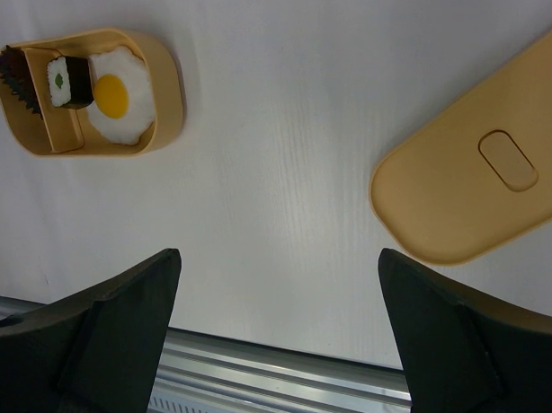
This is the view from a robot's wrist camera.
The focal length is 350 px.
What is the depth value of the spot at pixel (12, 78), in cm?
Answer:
33.1 cm
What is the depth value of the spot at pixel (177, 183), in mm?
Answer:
349 mm
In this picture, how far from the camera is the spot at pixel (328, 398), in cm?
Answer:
36.7 cm
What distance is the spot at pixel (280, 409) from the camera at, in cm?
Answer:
40.0 cm
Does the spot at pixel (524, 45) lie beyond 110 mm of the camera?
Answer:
yes
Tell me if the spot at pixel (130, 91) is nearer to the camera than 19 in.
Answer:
yes
